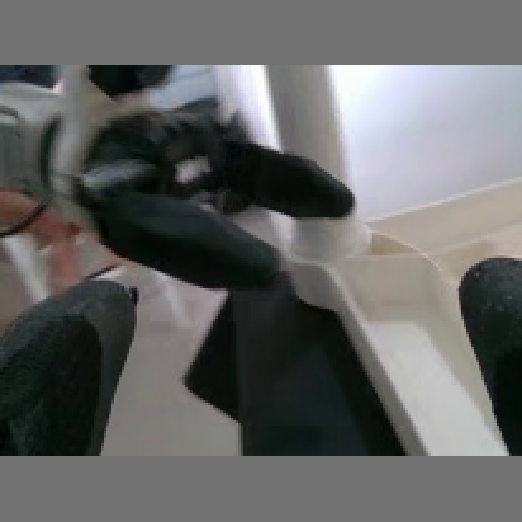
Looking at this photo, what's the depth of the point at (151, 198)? 201 millimeters, roughly.
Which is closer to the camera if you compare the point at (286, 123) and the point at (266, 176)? The point at (266, 176).
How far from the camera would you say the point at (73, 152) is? The point at (73, 152) sits about 221 millimeters away.
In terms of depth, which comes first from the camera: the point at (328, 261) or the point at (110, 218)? The closer one is the point at (110, 218).
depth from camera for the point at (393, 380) Around 266 millimeters.
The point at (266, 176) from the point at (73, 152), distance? My estimate is 100 millimeters.
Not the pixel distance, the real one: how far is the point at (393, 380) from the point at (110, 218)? 158 millimeters
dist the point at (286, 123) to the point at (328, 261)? My estimate is 98 millimeters.
